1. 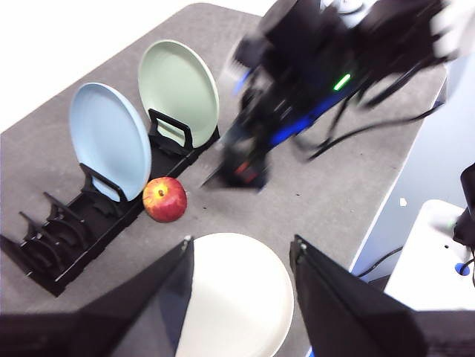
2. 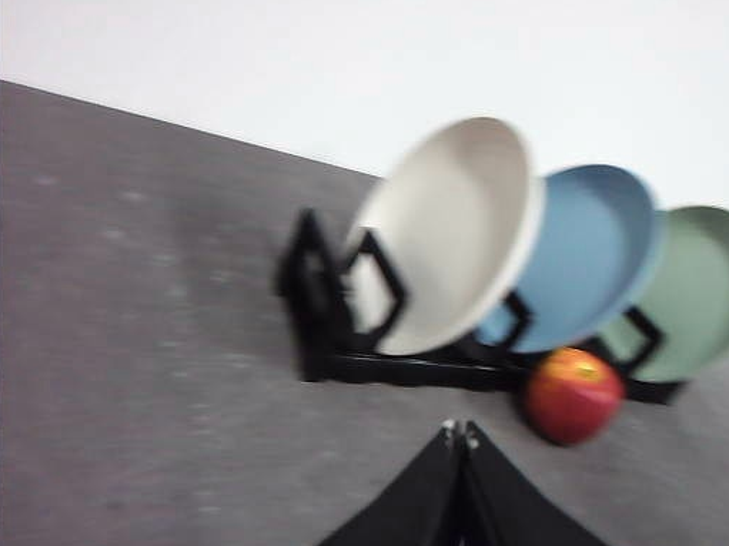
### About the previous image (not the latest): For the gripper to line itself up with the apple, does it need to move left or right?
left

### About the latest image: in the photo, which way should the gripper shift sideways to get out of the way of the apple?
left

